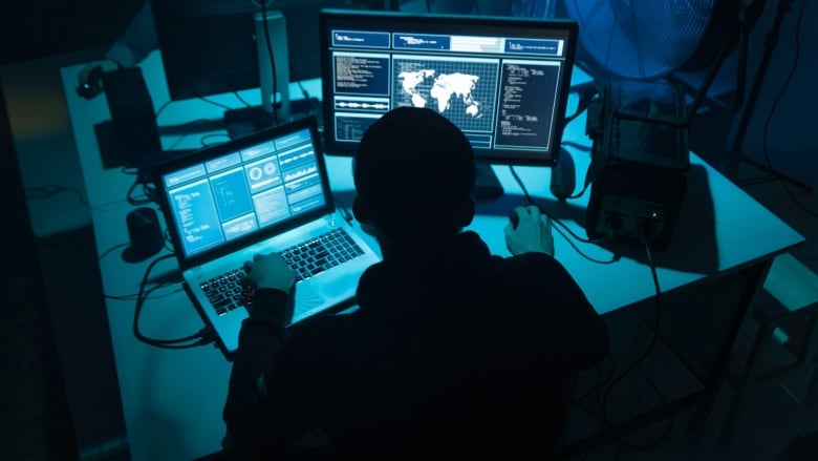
[INFO] the monitor stand located at [264, 118] distance from lens: 2.51 meters
[INFO] depth offset pixel [81, 244] relative to the computer monitor located at [451, 79]: 0.70 meters
[INFO] depth of pixel [372, 22]: 2.07 meters
[INFO] estimated 3D distance, the monitor stand located at [264, 118] to the computer monitor located at [451, 79]: 0.58 meters
